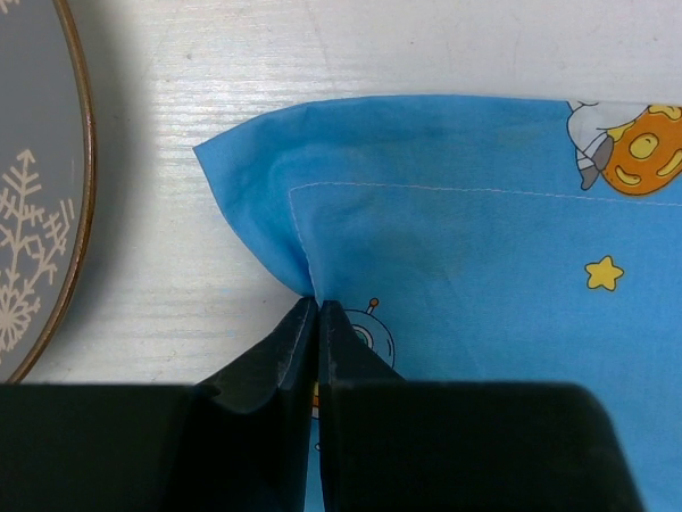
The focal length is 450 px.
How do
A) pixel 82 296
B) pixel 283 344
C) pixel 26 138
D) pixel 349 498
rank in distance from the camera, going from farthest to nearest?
pixel 82 296 → pixel 26 138 → pixel 283 344 → pixel 349 498

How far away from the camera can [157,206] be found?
0.139 metres

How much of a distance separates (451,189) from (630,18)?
7.4 centimetres

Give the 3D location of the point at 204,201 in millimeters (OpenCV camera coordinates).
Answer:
(-43, -17, 139)

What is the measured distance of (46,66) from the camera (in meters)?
0.118

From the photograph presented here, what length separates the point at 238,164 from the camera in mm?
134

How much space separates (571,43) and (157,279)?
0.149 m

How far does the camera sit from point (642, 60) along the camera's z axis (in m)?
0.137

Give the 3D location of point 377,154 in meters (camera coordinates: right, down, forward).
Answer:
(0.011, -0.031, 0.137)

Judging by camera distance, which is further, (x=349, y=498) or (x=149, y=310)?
(x=149, y=310)

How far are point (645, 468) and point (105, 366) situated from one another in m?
0.193

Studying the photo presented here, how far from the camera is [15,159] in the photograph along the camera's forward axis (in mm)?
124

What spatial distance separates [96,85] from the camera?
0.131 metres

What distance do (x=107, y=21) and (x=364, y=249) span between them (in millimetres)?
101

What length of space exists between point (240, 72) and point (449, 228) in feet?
0.261

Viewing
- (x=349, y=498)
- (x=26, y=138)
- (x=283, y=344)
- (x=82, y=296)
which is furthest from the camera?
(x=82, y=296)

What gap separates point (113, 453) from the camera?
0.031m

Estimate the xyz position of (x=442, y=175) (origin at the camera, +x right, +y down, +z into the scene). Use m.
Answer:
(0.031, -0.025, 0.138)

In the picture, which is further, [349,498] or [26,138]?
[26,138]

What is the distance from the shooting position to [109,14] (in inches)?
4.99

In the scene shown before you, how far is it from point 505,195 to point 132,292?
0.406 feet

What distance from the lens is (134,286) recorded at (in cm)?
14.4

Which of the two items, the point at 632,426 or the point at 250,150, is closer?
the point at 250,150
